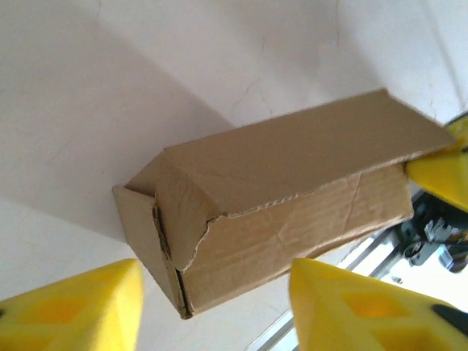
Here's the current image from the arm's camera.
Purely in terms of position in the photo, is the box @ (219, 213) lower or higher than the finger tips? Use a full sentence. In the photo, the box @ (219, 213) appears higher than the finger tips.
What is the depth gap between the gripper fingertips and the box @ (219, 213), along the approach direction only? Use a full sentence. The forward distance from the fingertips along the tool axis to the box @ (219, 213) is 10 mm.
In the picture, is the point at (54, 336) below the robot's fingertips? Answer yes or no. Yes.
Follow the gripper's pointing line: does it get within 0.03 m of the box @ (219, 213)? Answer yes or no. yes
